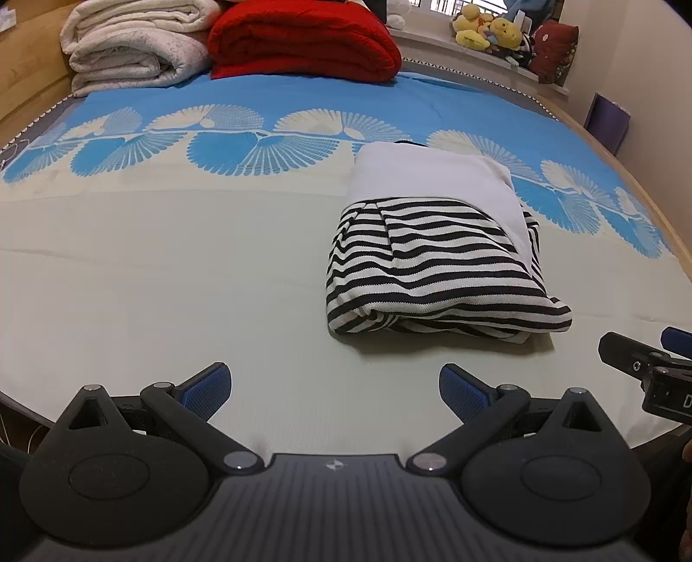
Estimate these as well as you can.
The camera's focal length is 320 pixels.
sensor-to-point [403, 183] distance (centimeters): 34.3
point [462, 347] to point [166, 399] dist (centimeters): 29.2
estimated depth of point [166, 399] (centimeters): 8.2
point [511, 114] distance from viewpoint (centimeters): 89.3
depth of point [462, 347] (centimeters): 31.2
